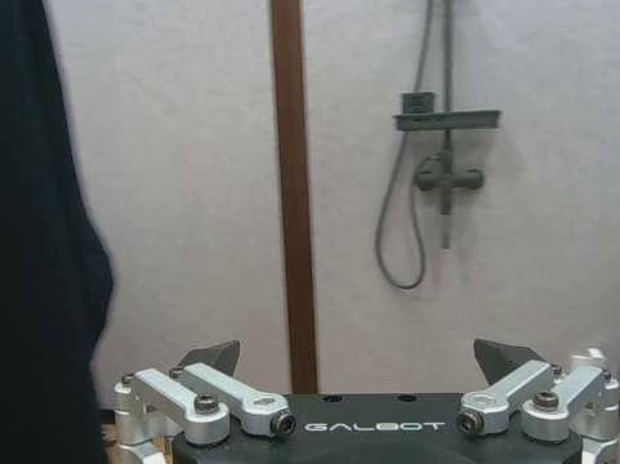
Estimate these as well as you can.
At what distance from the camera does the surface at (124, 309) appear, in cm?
It's roughly 154.7 cm from the lens.

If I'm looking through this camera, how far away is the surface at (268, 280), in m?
Close to 1.390 m.

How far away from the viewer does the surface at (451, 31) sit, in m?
The surface at (451, 31) sits about 1.127 m away.

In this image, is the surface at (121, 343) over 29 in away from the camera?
yes

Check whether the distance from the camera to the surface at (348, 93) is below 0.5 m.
no

